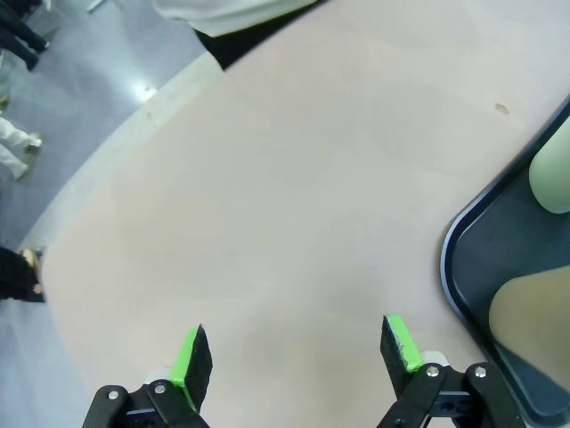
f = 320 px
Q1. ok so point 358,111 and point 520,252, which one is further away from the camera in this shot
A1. Point 358,111.

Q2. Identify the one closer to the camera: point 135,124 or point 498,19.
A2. Point 498,19.

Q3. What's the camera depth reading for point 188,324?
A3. 303 millimetres.

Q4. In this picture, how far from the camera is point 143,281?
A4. 324 millimetres.

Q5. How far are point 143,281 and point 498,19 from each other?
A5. 520 millimetres.

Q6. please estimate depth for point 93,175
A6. 1586 millimetres.

